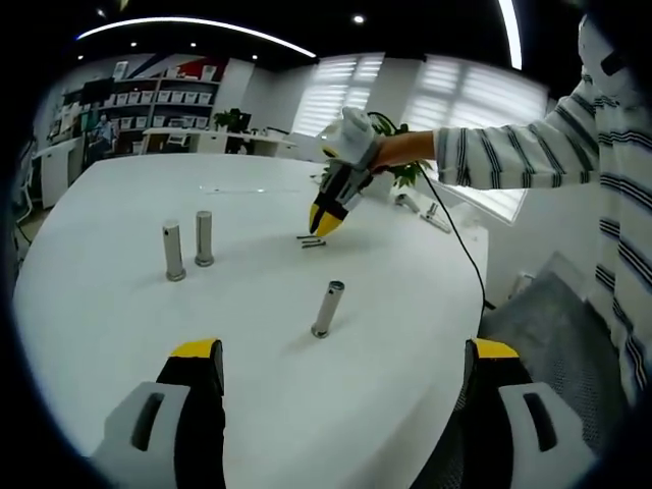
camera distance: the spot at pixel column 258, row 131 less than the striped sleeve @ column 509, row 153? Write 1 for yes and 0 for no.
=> 0
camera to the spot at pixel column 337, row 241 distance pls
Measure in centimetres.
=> 40.2 cm
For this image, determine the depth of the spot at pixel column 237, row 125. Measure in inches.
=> 111.6 in
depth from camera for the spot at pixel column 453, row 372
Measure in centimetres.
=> 19.6 cm
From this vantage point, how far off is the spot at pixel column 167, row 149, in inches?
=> 115.0 in
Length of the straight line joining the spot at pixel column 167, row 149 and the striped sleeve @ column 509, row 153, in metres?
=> 4.939 m
